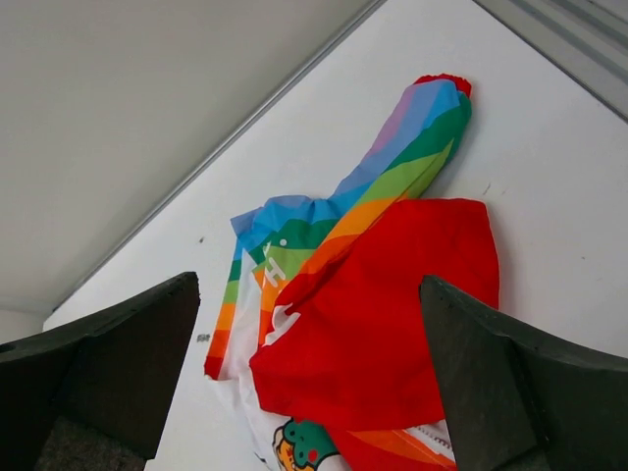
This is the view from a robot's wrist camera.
[request] Range to the spot at pixel (383, 457)?
[reply] 29.4cm
[request] Work out how far the spot at pixel (473, 370) is from the spot at pixel (383, 457).
[reply] 24.2cm
[request] What is the distance between the camera and the spot at pixel (369, 149)?
[reply] 47.6cm
[request] 4cm — is the spot at pixel (30, 443) closer than that to the camera? (yes/no)
[reply] no
[request] Distance of the spot at pixel (66, 147) from the lens?
[reply] 65.4cm
[request] From where this photo was taken, how far away is the spot at pixel (473, 370)?
[reply] 9.7cm
[request] closer one? the spot at pixel (232, 87) / the spot at pixel (437, 143)
[reply] the spot at pixel (437, 143)
